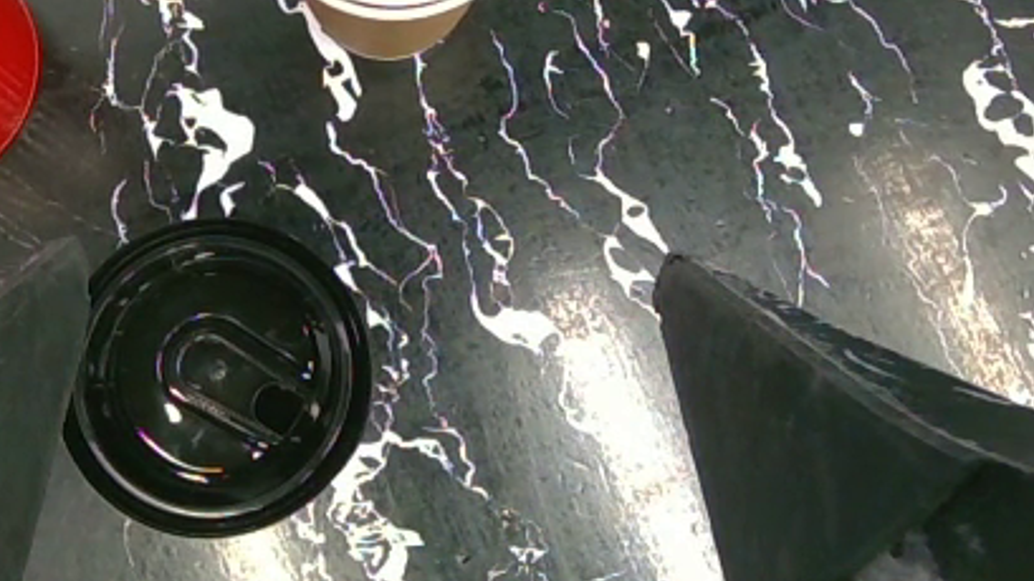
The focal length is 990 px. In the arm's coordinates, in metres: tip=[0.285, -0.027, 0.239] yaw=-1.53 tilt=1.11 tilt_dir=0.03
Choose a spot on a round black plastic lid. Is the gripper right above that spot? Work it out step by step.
Round black plastic lid: pixel (221, 397)
Spot straight below the gripper: (373, 348)
Error right in the image ≈ -0.045 m
Error up in the image ≈ -0.019 m
Image right, in the arm's axes = (cos(yaw), sin(yaw)) = (cos(-1.53), sin(-1.53)) = (0.041, -0.999)
Image up, in the arm's axes = (-sin(yaw), cos(yaw)) = (0.999, 0.041)
Move = error right · image right + error up · image up = -0.045 · (0.041, -0.999) + (-0.019) · (0.999, 0.041) = (-0.021, 0.044) m
Target = tip + move = (0.285, -0.027) + (-0.021, 0.044) = (0.264, 0.017) m
Length of the move = √((-0.021)² + 0.044²) = 0.049 m
Lined up (within 0.02 m)? 0.049 ≥ 0.02, so no
